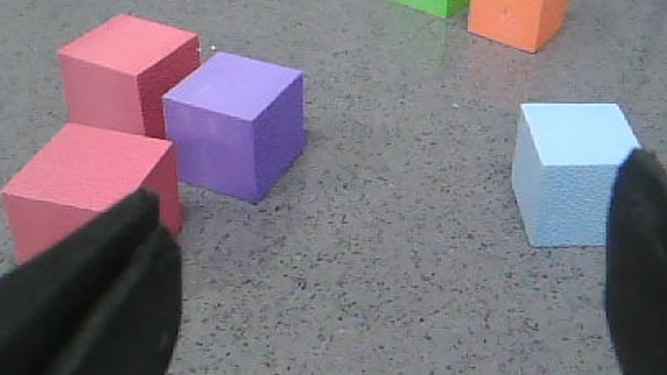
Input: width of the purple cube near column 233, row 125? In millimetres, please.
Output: 92
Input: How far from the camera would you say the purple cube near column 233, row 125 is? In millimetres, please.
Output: 455
